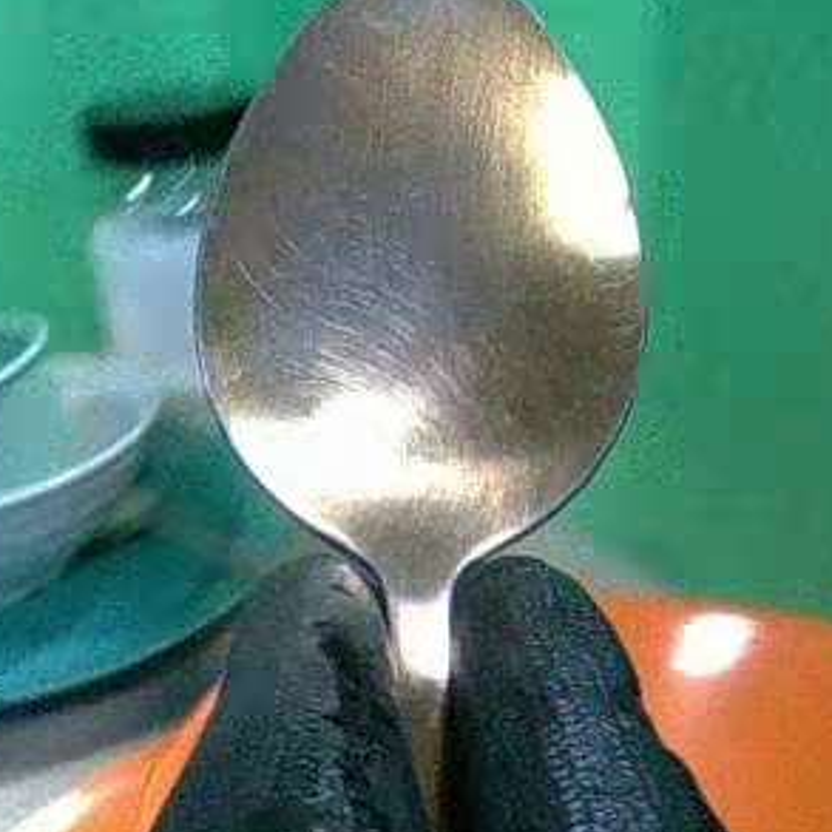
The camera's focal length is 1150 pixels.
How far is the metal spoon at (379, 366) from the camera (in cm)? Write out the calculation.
Physical size ~ 4.4 cm
Opposite edges: (199, 285), (598, 465)
Size in pixels = sqrt((598 - 199)**2 + (465 - 285)**2) = 438 px
Depth = focal length * physical size / size in pixels = 1150 * 4.4 / 438 = 11.6 cm
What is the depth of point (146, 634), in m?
0.40
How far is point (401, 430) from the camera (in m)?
0.11
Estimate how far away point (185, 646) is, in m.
0.41
